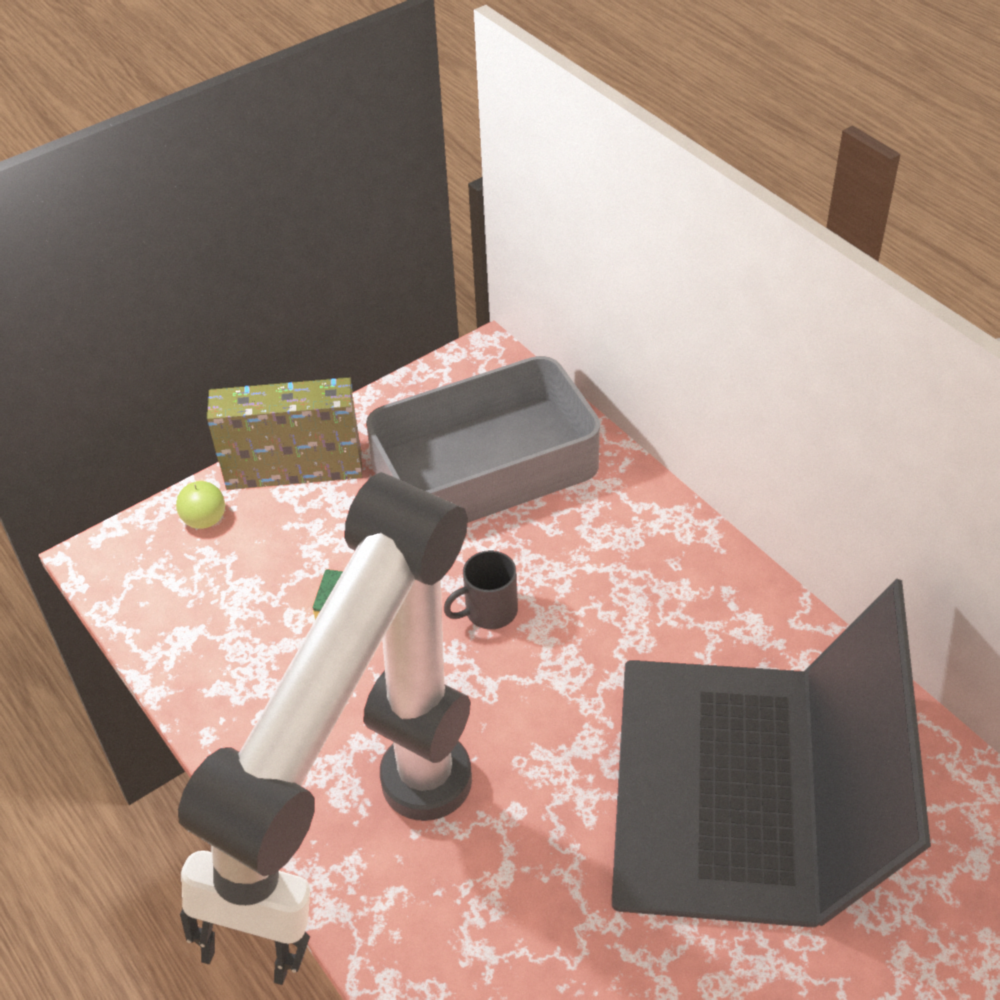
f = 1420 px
Distance between the bin at pixel (490, 437) and the mug at pixel (487, 602) please
Give it in m. Answer in JSON.
Answer: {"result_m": 0.37}
Range to the bin at pixel (490, 437)? Give it in m. Answer in JSON.
Answer: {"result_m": 2.17}
From where this photo was taken, how far away is the mug at pixel (487, 602)? Give it in m. Answer in JSON.
Answer: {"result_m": 1.89}
Depth to the box at pixel (285, 433), please. Give it in m. Answer in JSON.
Answer: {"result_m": 2.05}
